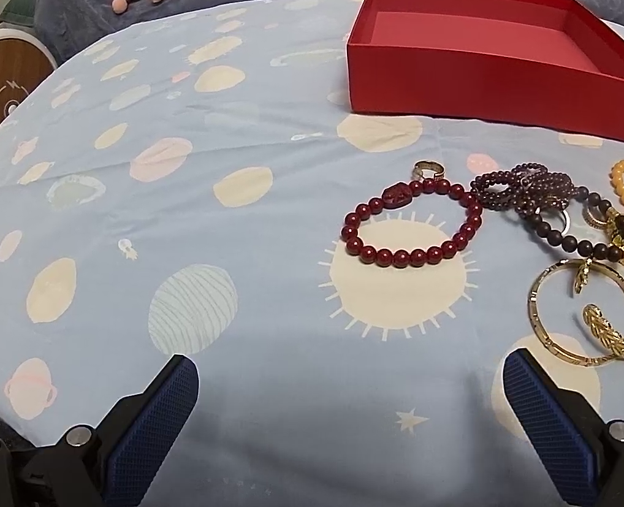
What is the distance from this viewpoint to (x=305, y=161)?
218 millimetres

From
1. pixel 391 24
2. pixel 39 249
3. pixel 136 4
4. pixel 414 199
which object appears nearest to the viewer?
pixel 414 199

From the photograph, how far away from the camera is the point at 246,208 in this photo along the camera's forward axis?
0.202m

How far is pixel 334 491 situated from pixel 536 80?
24.3 centimetres

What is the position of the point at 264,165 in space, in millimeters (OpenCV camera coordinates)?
(-29, -53, 222)

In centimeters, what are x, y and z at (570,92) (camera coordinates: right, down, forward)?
(16.3, -10.3, 18.3)

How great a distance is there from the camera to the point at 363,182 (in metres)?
0.201

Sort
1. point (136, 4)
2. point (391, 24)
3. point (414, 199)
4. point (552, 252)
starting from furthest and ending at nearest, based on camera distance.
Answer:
point (136, 4), point (391, 24), point (414, 199), point (552, 252)

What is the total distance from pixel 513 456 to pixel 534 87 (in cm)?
20.8

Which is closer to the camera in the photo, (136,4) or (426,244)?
(426,244)

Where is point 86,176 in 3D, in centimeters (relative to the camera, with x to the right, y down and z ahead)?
(-17.7, -5.7, 25.2)

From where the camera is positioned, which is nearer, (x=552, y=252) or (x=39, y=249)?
(x=552, y=252)

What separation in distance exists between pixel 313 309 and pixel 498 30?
370 millimetres

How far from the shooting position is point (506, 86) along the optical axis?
196 millimetres

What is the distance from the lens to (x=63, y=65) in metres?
0.487

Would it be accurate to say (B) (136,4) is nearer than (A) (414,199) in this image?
No

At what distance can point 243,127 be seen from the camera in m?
0.251

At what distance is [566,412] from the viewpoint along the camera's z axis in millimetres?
69

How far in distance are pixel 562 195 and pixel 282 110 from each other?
192 millimetres

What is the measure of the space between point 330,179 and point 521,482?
174 mm

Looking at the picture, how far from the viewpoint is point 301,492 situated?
11.6cm

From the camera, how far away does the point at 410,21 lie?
345 millimetres

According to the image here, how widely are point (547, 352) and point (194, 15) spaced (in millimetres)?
606
